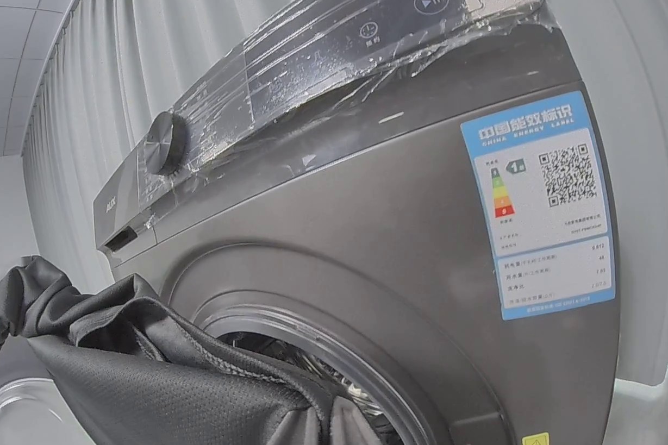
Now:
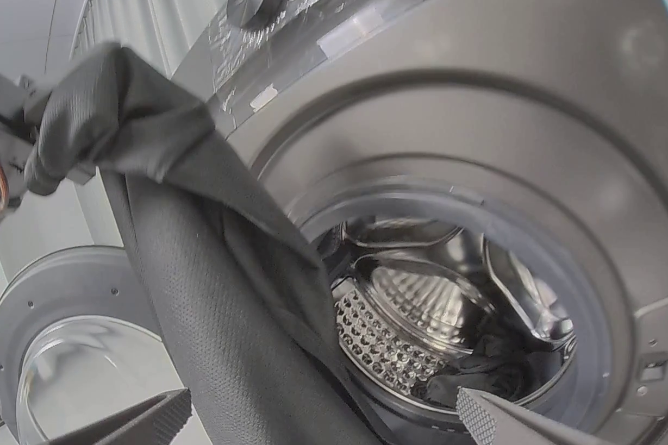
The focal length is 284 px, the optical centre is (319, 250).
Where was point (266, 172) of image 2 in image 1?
[179, 280]
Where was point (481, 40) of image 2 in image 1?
[307, 225]
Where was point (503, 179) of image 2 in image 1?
[332, 321]
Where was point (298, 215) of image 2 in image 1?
[201, 321]
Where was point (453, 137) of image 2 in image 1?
[297, 287]
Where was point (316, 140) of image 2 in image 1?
[211, 267]
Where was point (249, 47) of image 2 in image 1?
[162, 186]
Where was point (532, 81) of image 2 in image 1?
[343, 261]
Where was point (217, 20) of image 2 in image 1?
[142, 146]
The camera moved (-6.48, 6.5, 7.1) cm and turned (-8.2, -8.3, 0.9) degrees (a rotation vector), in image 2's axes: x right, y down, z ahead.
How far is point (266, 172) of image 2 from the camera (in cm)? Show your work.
Match in image 1: (179, 280)
Lens distortion: too large to triangulate
Depth by eye ~ 25.9 cm
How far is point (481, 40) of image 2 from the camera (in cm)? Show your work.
Match in image 1: (307, 225)
Lens distortion: too large to triangulate
Depth by eye ~ 11.3 cm
